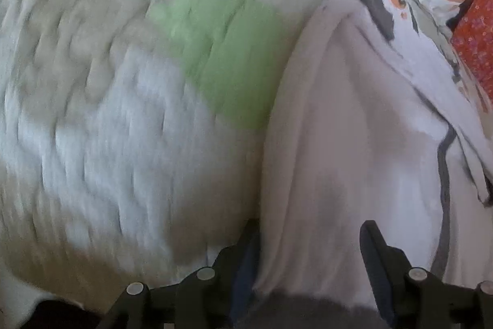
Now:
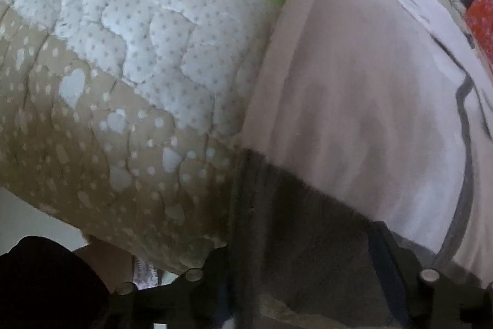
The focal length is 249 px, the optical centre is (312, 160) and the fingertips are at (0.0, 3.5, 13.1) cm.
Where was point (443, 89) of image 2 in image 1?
[425, 148]
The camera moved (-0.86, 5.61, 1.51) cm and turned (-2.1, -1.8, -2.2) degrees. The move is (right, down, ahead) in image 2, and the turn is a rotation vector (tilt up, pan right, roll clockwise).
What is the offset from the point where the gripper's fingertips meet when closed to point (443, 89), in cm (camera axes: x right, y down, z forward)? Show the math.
Same point in image 1: (425, 148)
Lens distortion: too large to triangulate
Depth by eye ≈ 20.1 cm
Right of the camera ≈ 12.1 cm
Down from the camera ≈ -6.6 cm
From the fingertips = (right, down, depth) - fingertips = (12.1, -6.6, 20.1) - (0.0, 3.5, 13.1) = (12.1, -10.1, 7.0) cm
Between the fingers? no
